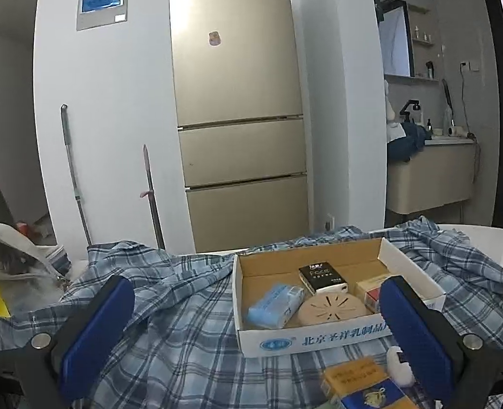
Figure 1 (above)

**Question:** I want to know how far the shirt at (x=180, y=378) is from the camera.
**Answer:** roughly 25.5 cm

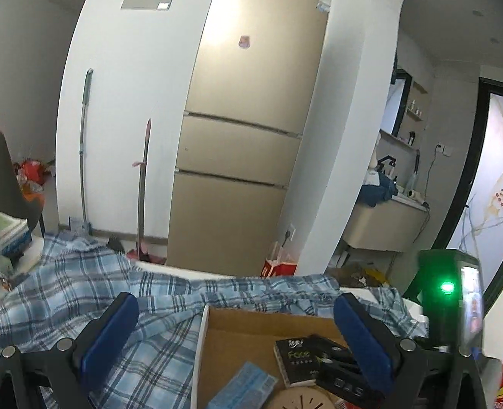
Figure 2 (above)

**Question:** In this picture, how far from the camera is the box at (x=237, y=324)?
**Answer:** roughly 26.5 cm

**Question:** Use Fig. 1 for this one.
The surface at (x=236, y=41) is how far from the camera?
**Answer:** roughly 107.3 cm

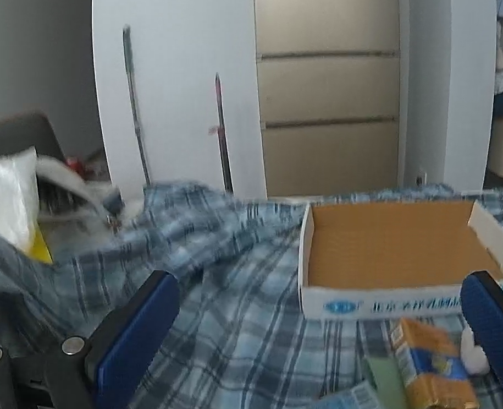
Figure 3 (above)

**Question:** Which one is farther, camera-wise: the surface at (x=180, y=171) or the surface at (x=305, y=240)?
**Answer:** the surface at (x=180, y=171)

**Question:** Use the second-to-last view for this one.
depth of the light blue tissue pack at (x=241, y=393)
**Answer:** roughly 16.9 cm

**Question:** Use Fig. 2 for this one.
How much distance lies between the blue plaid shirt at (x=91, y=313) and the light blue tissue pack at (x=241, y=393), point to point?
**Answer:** roughly 19.5 cm

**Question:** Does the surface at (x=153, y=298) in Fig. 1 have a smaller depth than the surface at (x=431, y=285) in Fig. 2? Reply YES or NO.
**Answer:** NO

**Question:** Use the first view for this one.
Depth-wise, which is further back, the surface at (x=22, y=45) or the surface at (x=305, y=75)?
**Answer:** the surface at (x=22, y=45)

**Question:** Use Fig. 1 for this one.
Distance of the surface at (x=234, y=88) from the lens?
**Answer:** roughly 112.6 cm

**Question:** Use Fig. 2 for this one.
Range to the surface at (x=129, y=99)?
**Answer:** roughly 120.9 cm

